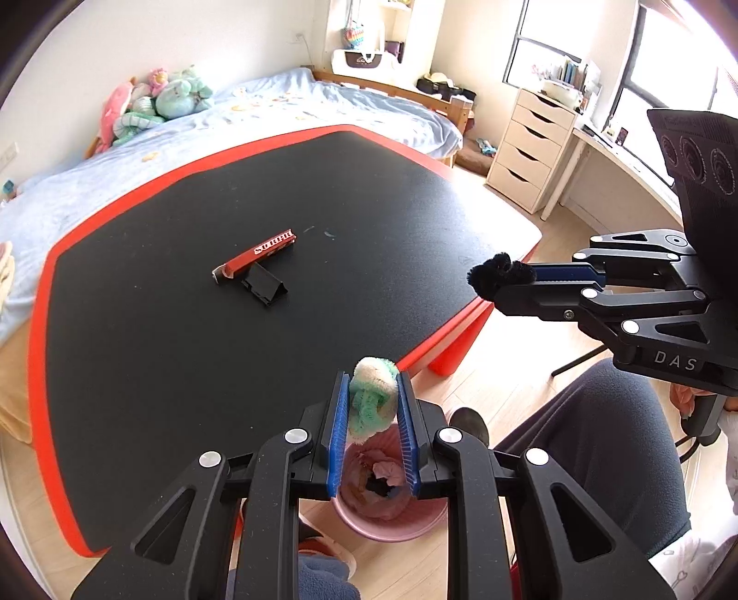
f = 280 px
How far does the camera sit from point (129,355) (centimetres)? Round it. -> approximately 19 cm
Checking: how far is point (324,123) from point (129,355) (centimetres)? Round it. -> approximately 84 cm
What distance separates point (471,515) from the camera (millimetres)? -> approximately 49 mm
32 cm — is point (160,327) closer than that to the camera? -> yes
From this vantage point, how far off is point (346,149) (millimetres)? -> approximately 454 mm
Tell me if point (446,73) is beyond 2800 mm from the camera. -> no
